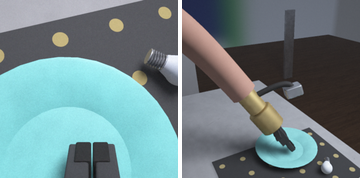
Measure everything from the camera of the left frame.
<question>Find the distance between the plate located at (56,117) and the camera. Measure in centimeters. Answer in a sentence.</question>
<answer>The z-distance from the camera to the plate located at (56,117) is 14.9 centimeters.</answer>
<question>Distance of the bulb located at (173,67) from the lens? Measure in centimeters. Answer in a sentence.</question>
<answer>The z-distance from the camera to the bulb located at (173,67) is 15.6 centimeters.</answer>
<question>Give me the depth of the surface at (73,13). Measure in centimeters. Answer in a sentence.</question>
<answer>The range from the camera to the surface at (73,13) is 18.1 centimeters.</answer>
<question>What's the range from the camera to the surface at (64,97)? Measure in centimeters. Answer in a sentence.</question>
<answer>From the viewpoint of this photo, the surface at (64,97) is 15.0 centimeters away.</answer>
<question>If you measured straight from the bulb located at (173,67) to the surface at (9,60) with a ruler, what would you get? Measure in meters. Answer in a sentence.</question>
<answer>From the bulb located at (173,67) to the surface at (9,60) it is 0.129 meters.</answer>
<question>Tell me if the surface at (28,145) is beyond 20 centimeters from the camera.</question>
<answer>no</answer>
